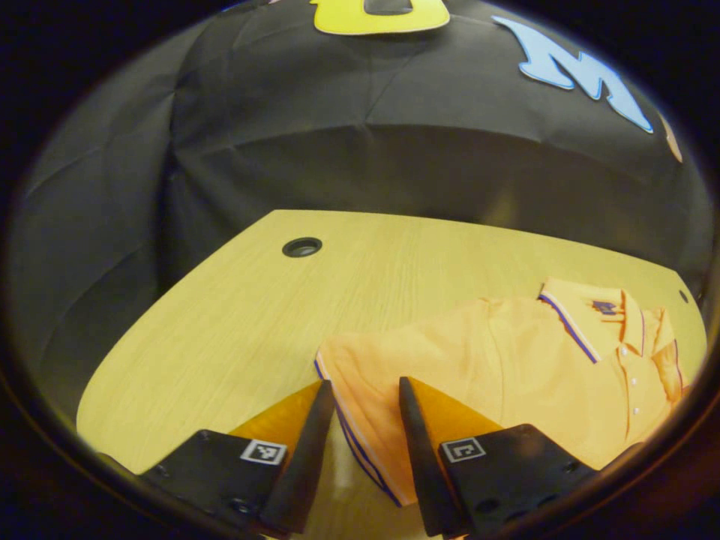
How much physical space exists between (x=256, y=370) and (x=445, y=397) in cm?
13.3

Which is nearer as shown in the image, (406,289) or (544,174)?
(406,289)

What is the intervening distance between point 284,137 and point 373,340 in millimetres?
480

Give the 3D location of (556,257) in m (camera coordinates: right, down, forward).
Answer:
(0.293, -0.024, 0.269)

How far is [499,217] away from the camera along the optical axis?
370 millimetres

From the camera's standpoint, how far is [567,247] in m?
0.297

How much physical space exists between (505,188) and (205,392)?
502 mm

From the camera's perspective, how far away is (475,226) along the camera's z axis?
0.357m

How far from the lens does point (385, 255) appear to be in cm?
28.4

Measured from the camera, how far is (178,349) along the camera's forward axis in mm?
165

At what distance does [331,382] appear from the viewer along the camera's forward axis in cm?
14.1

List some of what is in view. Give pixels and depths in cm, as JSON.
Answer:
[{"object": "sleeve cuff", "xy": [354, 435], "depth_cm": 10.9}]

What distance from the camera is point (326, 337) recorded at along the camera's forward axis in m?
0.182

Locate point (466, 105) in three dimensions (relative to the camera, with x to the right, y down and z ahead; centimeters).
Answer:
(18.0, -32.3, 28.6)

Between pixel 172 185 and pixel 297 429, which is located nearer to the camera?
pixel 297 429

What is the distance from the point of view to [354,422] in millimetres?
117

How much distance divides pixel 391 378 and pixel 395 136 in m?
0.411

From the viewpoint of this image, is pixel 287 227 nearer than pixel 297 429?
No
